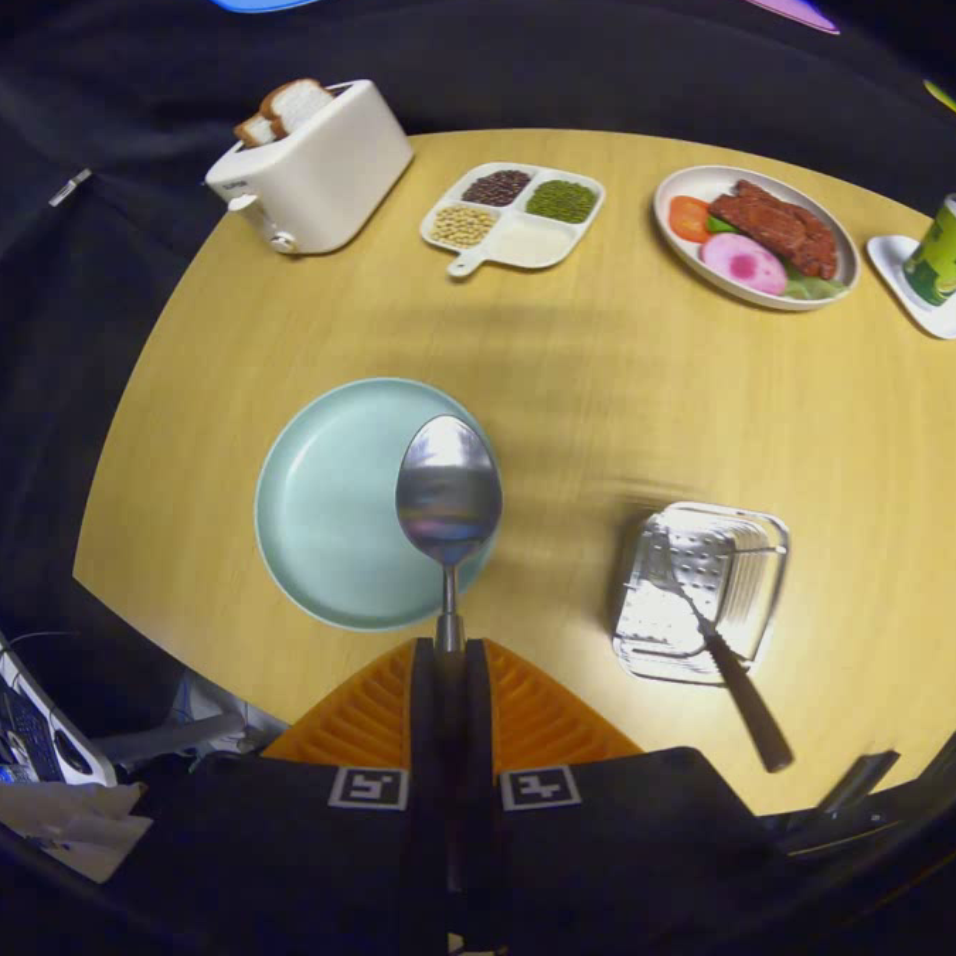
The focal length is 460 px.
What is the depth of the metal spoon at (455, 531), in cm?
15.7
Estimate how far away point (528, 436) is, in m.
0.337
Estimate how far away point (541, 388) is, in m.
0.346
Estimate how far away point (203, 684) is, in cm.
135.2
